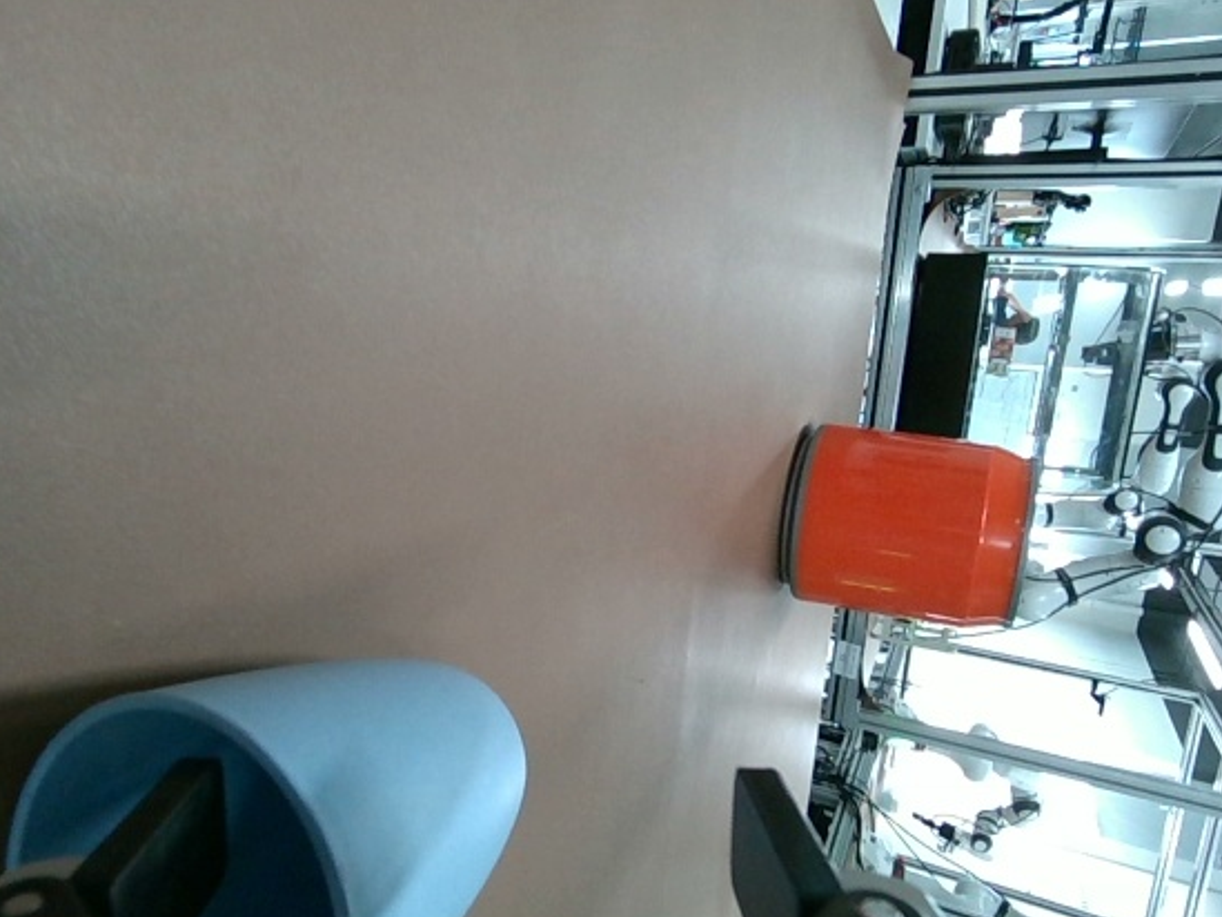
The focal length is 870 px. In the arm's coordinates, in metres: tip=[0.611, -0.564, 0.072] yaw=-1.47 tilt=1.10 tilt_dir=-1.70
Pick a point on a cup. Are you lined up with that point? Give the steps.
Cup: at (372, 802)
Where the gripper would land, going straight down: (426, 796)
Offset right in the picture ≈ -0.014 m
Offset up in the picture ≈ 0.008 m
Picture right, in the arm's axes = (cos(yaw), sin(yaw)) = (cos(-1.47), sin(-1.47)) = (0.101, -0.995)
Picture up, in the arm's axes = (-sin(yaw), cos(yaw)) = (0.995, 0.101)
Move = offset right × picture right + offset up × picture up = -0.014 × (0.101, -0.995) + 0.008 × (0.995, 0.101) = (0.007, 0.015) m
Target = tip + move = (0.611, -0.564) + (0.007, 0.015) = (0.618, -0.549) m
Length of the move = √(0.007² + 0.015²) = 0.017 m
Lined up (within 0.02 m)? 0.017 < 0.02, so yes
